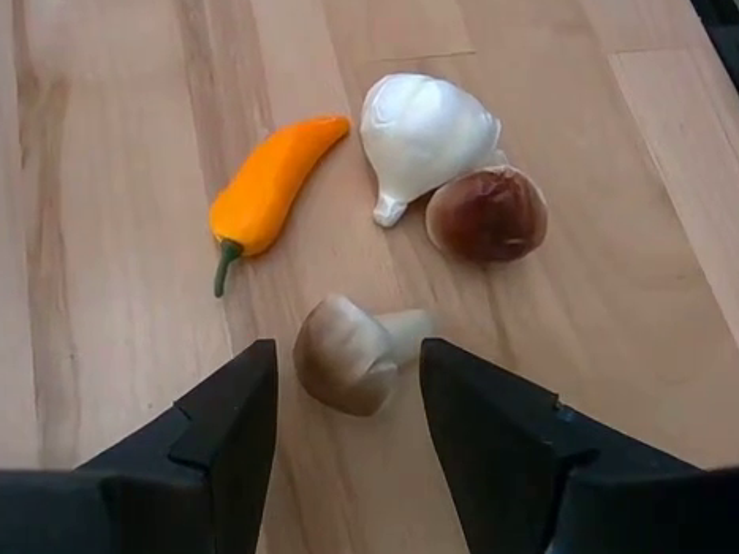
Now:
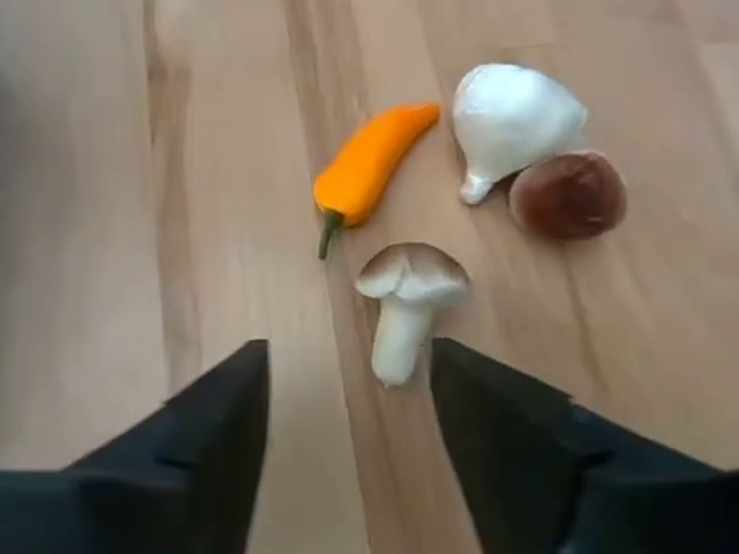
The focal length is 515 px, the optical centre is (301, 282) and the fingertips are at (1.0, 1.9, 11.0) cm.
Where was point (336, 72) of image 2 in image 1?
[235, 82]
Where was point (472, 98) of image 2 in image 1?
[380, 113]
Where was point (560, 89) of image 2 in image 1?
[473, 102]
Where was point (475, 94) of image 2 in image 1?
[383, 108]
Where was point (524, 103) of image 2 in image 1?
[435, 118]
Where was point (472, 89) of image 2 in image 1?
[379, 102]
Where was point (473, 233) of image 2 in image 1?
[390, 258]
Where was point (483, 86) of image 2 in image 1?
[391, 99]
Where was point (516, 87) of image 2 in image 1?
[426, 101]
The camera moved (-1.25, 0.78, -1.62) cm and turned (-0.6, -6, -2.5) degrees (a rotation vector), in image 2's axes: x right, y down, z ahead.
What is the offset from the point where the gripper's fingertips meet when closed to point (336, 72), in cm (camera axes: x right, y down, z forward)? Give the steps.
In image 1: (235, 82)
Lens distortion: small
Without the rotation = (235, 82) rotated by (0.6, 6, 2.5) degrees = (298, 76)
Parallax in x = 298 - 336 = -38 px
Pixels from centre = 298 - 301 = -3 px
Depth = (focal length × move right - pixels from centre × move ahead) / parallax = (515 × (-1.25) - (-3) × (-1.62)) / (-38) = (-643.75 - 4.86) / (-38) = -648.61 / (-38) = 17.1 cm
Right of the camera = (x - centre x) × depth / focal length = (336 - 301) × 17.1 / 515 = 1.2 cm
Down from the camera = (y - centre y) × depth / focal length = (72 - 282) × 17.1 / 515 = -7.0 cm
From the fingertips = (right, down, depth) - fingertips = (1.2, -7.0, 17.1) - (1.0, 1.9, 11.0) = (0.2, -8.9, 6.1) cm
Between the fingers? no
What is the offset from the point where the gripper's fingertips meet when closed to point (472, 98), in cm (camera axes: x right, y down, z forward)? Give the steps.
In image 1: (380, 113)
Lens distortion: small
Without the rotation = (380, 113) rotated by (0.6, 6, 2.5) degrees = (444, 108)
Parallax in x = 444 - 472 = -28 px
Pixels from centre = 444 - 301 = 143 px
Depth = (focal length × move right - pixels from centre × move ahead) / parallax = (515 × (-1.25) - 143 × (-1.62)) / (-28) = (-643.75 - (-231.66)) / (-28) = -412.09 / (-28) = 14.7 cm
Right of the camera = (x - centre x) × depth / focal length = (472 - 301) × 14.7 / 515 = 4.9 cm
Down from the camera = (y - centre y) × depth / focal length = (98 - 282) × 14.7 / 515 = -5.3 cm
From the fingertips = (right, down, depth) - fingertips = (4.9, -5.3, 14.7) - (1.0, 1.9, 11.0) = (3.9, -7.2, 3.7) cm
Between the fingers? no
